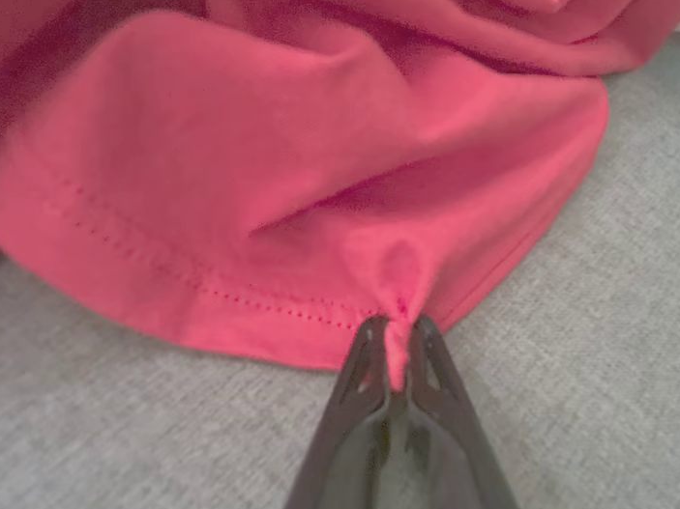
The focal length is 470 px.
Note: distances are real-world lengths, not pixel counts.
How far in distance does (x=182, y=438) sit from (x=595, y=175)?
0.437 feet

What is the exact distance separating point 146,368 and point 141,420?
0.034ft

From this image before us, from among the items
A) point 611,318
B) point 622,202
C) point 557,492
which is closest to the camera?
point 557,492

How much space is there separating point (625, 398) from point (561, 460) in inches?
0.96

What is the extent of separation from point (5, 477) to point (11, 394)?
16 mm

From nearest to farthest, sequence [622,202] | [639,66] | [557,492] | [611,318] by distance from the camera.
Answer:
[557,492] < [611,318] < [622,202] < [639,66]

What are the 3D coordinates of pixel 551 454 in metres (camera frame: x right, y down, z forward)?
(0.046, 0.044, 0.096)

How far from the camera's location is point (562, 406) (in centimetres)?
10.2

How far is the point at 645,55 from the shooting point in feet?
0.520

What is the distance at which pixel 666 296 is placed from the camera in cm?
12.0

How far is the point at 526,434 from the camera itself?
0.321 feet

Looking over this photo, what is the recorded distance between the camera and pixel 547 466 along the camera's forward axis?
0.094 metres

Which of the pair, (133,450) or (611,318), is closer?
(133,450)

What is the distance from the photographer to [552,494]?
9.1 centimetres

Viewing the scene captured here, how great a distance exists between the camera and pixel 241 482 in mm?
89

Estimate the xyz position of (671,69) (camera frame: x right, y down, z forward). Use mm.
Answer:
(129, -73, 173)

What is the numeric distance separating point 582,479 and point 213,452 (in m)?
0.078

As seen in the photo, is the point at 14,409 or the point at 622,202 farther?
the point at 622,202

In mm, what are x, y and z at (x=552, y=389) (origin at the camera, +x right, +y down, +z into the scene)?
(50, 32, 104)

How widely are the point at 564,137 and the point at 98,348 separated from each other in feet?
0.423

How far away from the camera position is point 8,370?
0.325 ft

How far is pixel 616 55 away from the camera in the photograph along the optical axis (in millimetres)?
154

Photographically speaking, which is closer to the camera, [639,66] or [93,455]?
[93,455]
